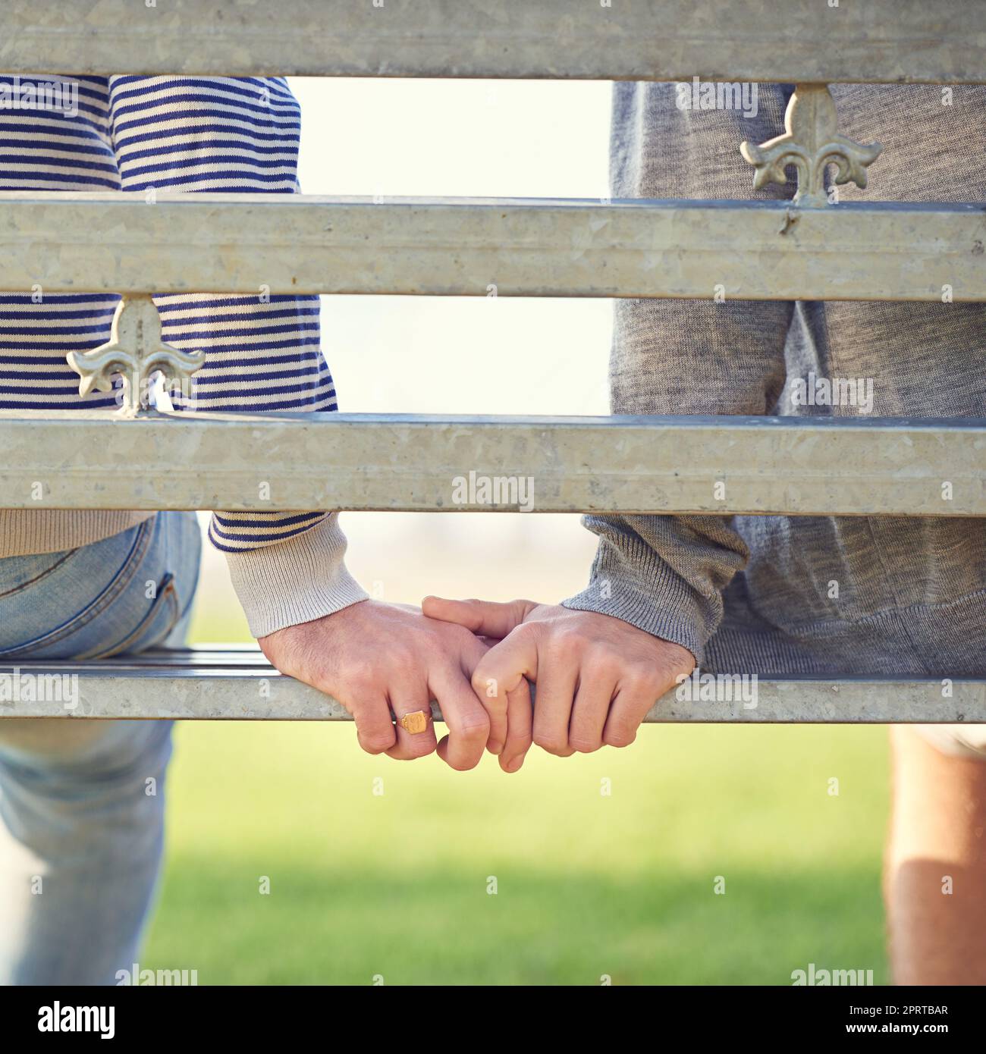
> How far away does the fleur-de-lis ornament at <133, 356> sit from the point where this was shot in centimetres?
118
> Of the point at <974, 809> and the ribbed cuff at <645, 597>, is the latter farther from the camera? Answer yes or no.
No
> Check whether the distance from the camera to the point at <662, 48> is below 90 cm. Answer yes or no.
No
> what is distance between the ribbed cuff at <645, 597> and the fleur-de-lis ornament at <133, 356>
(Unit: centimetres)
43
> What's the 3D distance the point at <974, 809> to the point at <662, 48> in centimetres?
80
> I need the actual distance from the point at <376, 451> to the point at <579, 740>, not the on-screen one. (Unit: centimetres)
27
> Tell me the distance between the camera and the point at <376, 451>. (Unit: centimetres)
117
